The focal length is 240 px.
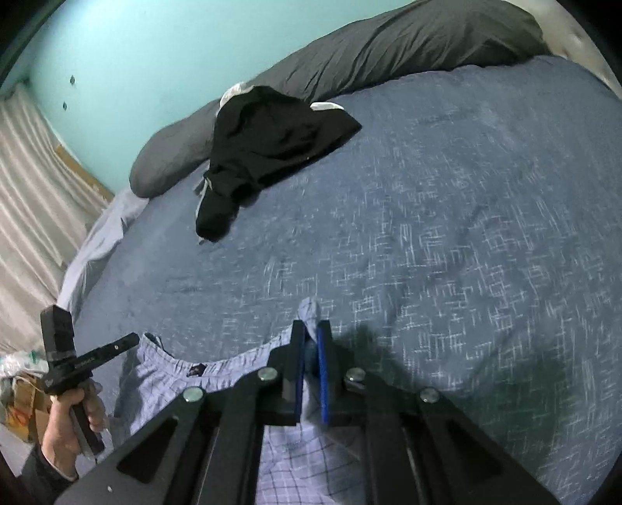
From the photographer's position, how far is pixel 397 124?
320mm

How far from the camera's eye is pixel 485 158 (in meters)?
0.192

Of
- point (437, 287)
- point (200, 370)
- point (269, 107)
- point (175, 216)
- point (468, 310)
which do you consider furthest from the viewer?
point (175, 216)

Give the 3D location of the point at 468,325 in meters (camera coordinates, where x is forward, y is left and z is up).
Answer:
(0.128, -0.104, -0.039)

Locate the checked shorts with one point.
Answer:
(233,373)

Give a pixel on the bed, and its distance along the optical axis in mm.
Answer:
(467, 233), 163 mm

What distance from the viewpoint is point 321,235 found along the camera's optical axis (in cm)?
24.6

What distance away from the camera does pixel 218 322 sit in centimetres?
24.1

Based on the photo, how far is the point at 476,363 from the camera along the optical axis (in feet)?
0.369

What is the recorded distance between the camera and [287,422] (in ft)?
0.208

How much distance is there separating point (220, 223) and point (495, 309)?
1.202 ft

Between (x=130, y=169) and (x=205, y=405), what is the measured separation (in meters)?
1.826

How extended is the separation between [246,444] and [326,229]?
221 millimetres

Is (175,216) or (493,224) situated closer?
(493,224)

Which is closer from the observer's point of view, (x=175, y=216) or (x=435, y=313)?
(x=435, y=313)

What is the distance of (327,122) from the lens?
375 millimetres

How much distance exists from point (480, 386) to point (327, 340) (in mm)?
103

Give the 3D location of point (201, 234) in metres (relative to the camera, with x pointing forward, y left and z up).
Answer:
(0.341, 0.169, 0.050)

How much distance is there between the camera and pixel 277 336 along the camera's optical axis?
7.63 inches
